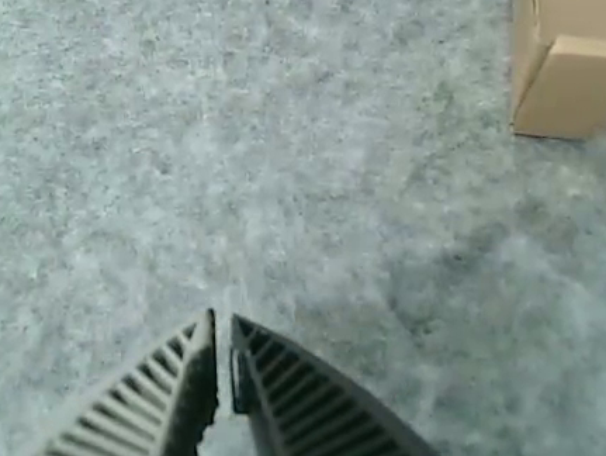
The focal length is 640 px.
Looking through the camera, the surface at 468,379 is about eighteen centimetres away.
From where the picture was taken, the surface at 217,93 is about twenty-one centimetres away.
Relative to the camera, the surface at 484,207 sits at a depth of twenty centimetres.
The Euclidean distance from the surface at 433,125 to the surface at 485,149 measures two centimetres.
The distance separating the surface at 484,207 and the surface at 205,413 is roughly twelve centimetres.
